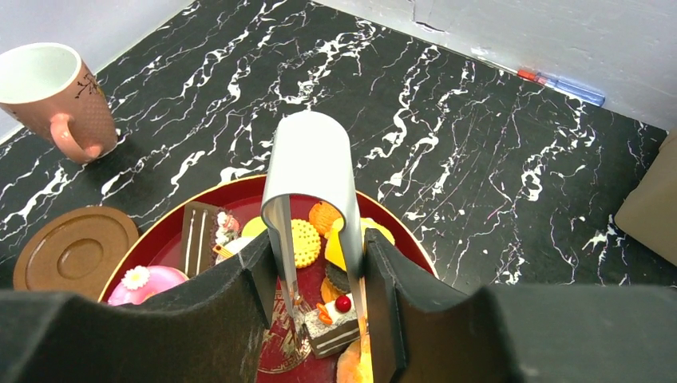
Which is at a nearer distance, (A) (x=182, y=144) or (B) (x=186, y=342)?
(B) (x=186, y=342)

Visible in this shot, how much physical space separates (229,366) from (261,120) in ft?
1.28

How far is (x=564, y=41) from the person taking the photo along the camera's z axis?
463mm

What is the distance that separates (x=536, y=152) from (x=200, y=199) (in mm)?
395

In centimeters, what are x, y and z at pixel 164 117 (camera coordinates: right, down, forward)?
(-21.8, -9.6, 42.8)

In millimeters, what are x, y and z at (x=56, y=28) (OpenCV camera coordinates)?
(-368, -217, 446)

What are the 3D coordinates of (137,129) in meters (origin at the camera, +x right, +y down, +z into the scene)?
(-0.244, -0.079, 0.417)

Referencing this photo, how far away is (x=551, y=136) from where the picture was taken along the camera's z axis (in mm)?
440

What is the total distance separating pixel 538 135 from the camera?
17.36 inches

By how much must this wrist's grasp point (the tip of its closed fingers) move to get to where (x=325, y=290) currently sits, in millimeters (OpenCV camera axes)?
(-5, 70, 170)

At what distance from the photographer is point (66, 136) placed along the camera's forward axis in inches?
12.20

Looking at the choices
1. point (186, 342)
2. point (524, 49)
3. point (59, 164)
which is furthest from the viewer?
point (524, 49)

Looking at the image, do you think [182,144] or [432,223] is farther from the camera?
[182,144]

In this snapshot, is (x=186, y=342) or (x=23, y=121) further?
(x=23, y=121)

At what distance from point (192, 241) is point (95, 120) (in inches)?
6.73

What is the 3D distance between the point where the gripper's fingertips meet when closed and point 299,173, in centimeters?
4.0

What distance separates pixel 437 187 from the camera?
0.39 m

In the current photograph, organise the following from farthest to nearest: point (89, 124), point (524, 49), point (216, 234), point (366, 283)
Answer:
point (524, 49) → point (89, 124) → point (216, 234) → point (366, 283)

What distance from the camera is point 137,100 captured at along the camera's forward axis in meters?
0.44

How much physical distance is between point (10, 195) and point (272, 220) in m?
0.41

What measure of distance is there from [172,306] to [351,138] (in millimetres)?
372

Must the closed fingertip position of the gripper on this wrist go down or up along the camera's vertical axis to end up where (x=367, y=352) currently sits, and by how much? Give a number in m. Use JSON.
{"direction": "down", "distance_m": 0.105}

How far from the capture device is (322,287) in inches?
12.65

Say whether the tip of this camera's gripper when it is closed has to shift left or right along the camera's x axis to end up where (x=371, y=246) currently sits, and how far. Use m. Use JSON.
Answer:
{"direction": "right", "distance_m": 0.019}

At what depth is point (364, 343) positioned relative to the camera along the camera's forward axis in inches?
10.53

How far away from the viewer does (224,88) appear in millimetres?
458

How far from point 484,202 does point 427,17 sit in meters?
0.32
